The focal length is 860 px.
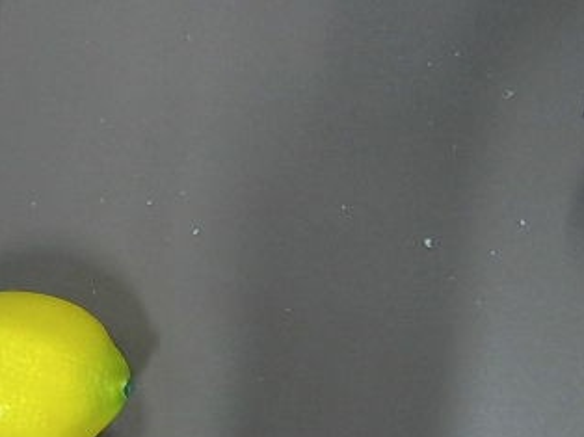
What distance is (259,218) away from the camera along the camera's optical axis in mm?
357

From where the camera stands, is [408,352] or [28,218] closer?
[408,352]

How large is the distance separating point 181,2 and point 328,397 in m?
0.176

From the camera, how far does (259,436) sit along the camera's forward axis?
1.182 feet

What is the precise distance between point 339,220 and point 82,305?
12.0cm

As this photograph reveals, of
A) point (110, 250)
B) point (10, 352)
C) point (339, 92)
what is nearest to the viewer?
point (10, 352)

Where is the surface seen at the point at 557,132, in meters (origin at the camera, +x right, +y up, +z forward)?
(0.101, 0.033, 0.326)

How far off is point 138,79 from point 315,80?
7.8cm

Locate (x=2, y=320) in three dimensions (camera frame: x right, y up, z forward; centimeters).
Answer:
(-11.1, -3.9, 33.2)

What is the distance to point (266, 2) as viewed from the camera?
35.3 centimetres

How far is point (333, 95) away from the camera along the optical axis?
1.140 ft

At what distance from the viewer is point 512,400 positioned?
13.15 inches

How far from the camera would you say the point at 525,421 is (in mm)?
333

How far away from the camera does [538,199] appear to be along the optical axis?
329mm

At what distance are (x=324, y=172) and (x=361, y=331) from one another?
0.066 metres

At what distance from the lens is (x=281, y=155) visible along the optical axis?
35.4 cm

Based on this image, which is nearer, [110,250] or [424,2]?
[424,2]

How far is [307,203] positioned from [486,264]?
75 mm

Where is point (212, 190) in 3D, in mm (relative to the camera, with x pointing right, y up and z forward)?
(-33, 12, 362)

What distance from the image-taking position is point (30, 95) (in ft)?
1.254

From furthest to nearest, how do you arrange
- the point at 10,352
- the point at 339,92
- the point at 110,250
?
the point at 110,250 → the point at 339,92 → the point at 10,352

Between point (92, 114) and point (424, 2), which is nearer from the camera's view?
point (424, 2)

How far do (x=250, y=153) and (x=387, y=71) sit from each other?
6.6 cm
